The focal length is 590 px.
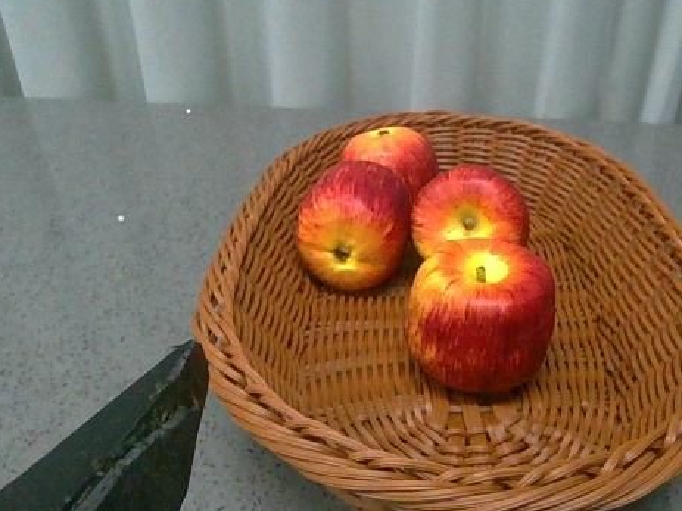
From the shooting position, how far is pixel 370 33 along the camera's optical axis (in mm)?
652

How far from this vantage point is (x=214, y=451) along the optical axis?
0.27m

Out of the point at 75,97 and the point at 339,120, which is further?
the point at 75,97

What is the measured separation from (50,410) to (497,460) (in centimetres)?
21.2

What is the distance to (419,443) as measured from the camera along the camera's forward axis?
10.11 inches

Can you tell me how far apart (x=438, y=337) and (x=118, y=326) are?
7.67 inches

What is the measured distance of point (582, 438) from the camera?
0.25 meters

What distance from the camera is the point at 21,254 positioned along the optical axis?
1.375ft

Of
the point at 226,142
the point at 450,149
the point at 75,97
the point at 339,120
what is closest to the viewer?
the point at 450,149

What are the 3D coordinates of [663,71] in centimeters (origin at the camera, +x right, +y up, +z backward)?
(34.9, 19.9, -59.8)

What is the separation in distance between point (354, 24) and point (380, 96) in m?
0.09

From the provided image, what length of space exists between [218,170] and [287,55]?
195mm

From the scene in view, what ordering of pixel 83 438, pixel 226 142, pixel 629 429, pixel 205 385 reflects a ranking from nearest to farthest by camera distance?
pixel 83 438, pixel 205 385, pixel 629 429, pixel 226 142

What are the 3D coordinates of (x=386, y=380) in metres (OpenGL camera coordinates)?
(0.023, -0.061, -0.288)

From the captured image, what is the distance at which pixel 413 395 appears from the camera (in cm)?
28.0

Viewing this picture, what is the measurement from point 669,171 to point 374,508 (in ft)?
1.51

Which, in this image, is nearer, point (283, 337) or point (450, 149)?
point (283, 337)

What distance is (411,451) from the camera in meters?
0.25

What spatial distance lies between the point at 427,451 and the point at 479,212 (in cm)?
12.9

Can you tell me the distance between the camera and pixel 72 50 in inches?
27.36

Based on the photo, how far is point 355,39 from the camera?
2.178 ft

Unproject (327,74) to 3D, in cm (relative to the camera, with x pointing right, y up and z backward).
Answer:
(-1.4, 20.7, -66.6)

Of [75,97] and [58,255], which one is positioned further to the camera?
[75,97]
